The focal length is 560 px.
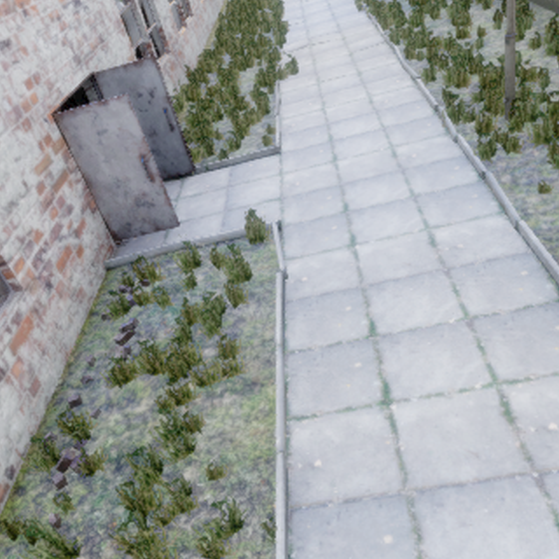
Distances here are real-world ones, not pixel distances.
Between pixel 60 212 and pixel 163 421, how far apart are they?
3967 millimetres

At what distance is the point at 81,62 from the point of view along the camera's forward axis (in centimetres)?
997

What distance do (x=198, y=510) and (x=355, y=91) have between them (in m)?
10.8

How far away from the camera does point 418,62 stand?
13.8 meters

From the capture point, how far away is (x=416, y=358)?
18.6 ft

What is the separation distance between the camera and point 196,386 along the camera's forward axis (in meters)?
6.12

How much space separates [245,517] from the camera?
4453mm

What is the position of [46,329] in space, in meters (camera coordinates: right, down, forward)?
(-2.90, 0.65, 6.86)

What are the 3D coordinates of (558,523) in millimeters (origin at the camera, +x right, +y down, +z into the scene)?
(2019, 1779, 3924)

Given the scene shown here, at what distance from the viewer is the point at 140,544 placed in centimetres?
412

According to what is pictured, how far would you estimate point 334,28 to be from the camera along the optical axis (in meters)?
19.0

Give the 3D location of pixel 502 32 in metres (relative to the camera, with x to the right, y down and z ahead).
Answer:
(5.29, -5.78, 14.07)

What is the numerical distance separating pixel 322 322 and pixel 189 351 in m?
1.58

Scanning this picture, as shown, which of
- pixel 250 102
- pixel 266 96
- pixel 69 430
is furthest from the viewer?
pixel 250 102

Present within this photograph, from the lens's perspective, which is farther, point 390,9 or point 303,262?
point 390,9

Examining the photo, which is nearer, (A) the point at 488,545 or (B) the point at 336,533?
(A) the point at 488,545

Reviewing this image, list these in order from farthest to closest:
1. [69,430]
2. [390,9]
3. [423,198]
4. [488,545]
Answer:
[390,9]
[423,198]
[69,430]
[488,545]

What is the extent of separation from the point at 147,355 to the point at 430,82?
9193 mm

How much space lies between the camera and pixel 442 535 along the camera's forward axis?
404 cm

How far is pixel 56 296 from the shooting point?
287 inches

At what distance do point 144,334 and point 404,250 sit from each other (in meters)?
3.56

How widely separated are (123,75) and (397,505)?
895 cm

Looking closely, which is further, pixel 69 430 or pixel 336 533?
pixel 69 430
